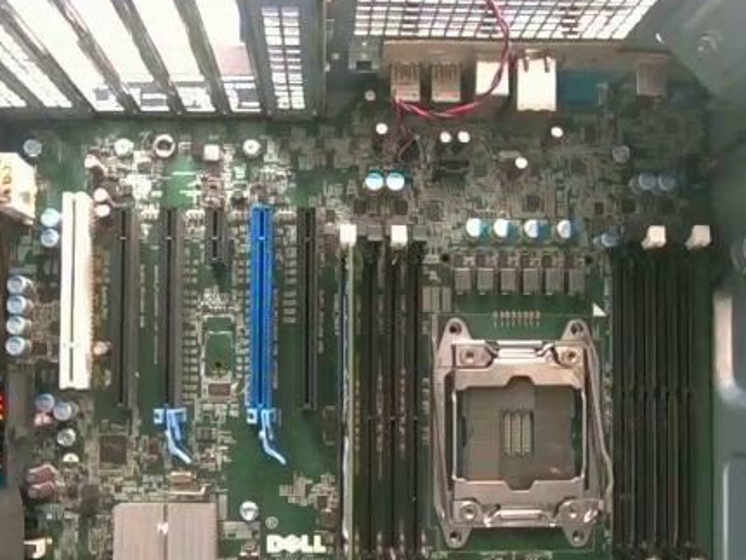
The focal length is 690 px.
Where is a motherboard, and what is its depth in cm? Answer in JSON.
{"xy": [328, 364], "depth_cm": 31.1}
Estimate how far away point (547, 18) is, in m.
0.264
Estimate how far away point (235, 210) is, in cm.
31.2
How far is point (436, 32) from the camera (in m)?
0.275
